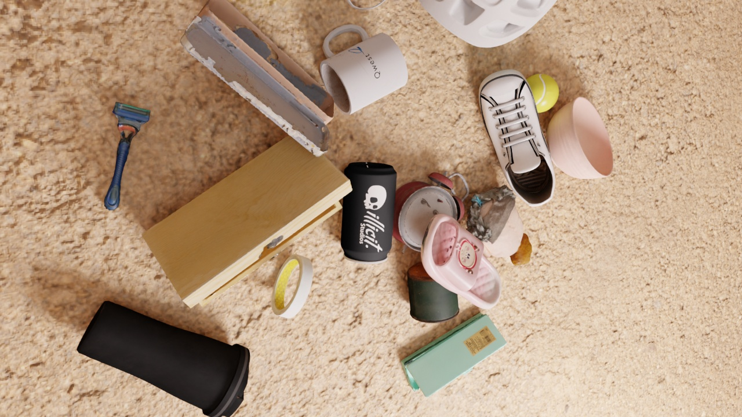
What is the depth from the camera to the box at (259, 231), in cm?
72.2
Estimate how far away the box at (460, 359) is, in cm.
96.0
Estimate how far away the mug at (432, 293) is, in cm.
91.2
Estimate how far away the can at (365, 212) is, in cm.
81.9
